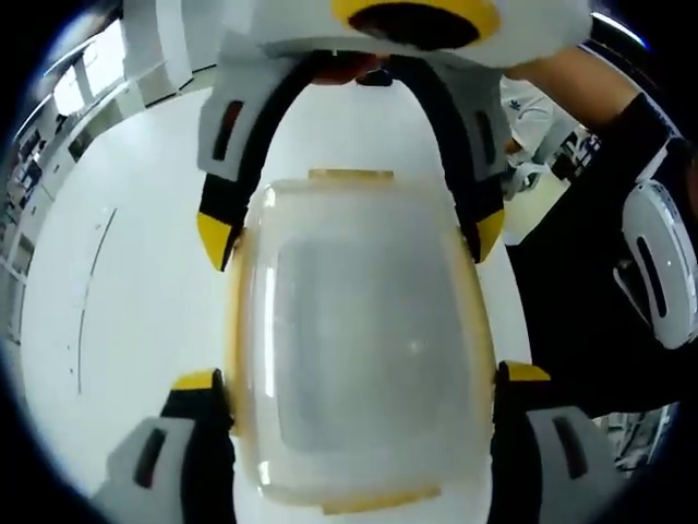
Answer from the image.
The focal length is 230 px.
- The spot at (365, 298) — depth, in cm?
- The camera is 19.8 centimeters from the spot at (365, 298).
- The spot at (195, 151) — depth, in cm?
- The camera is 26.9 centimeters from the spot at (195, 151).
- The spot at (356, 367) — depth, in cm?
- The camera is 17.1 centimeters from the spot at (356, 367).
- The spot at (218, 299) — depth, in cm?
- The camera is 18.1 centimeters from the spot at (218, 299).
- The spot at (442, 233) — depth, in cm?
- The camera is 24.0 centimeters from the spot at (442, 233).
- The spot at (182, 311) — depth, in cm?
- The camera is 17.0 centimeters from the spot at (182, 311).
